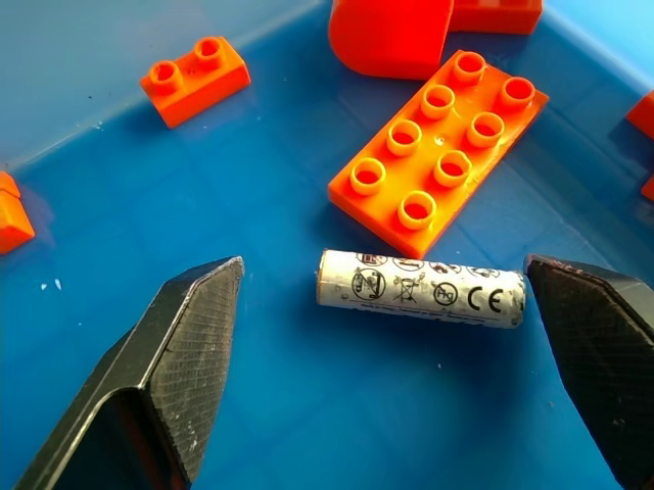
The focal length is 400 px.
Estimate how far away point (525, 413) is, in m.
0.094
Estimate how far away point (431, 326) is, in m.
0.104
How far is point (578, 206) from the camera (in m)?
0.115
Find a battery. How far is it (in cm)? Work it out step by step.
Position in the image: (421, 289)
Edge pixels: (317, 277), (525, 301)
Size in the image = √((525 - 317)² + (301 - 277)²) = 209 px
True size ≈ 4.8 cm
Depth = focal length × true size / size in the image = 400 × 4.8 / 209 = 9.2 cm
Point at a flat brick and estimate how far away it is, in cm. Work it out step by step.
Position in the image: (439, 148)
Edge pixels: (397, 114), (481, 182)
Size in the image = √((481 - 397)² + (182 - 114)²) = 108 px
True size ≈ 3.1 cm
Depth = focal length × true size / size in the image = 400 × 3.1 / 108 = 11.5 cm
